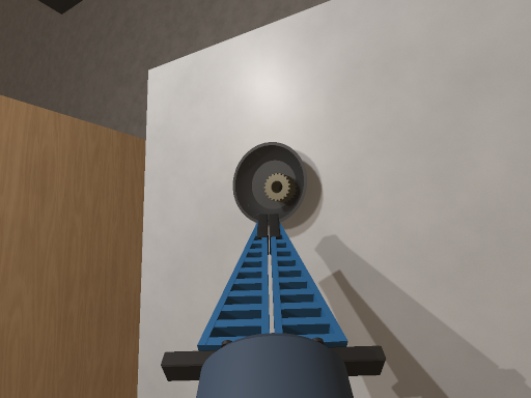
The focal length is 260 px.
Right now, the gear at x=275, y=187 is 5.4 centimetres from the gripper tips.
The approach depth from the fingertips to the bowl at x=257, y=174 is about 8.0 centimetres.
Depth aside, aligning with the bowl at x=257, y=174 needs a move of 0.9 centimetres left and 0.4 centimetres up.
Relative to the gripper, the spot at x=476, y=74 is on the right.
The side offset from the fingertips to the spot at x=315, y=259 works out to 4.4 centimetres right.
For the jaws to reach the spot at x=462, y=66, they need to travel 14.6 centimetres right, 10.3 centimetres up and 5.5 centimetres forward.
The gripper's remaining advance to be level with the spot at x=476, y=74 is 4.7 centimetres.
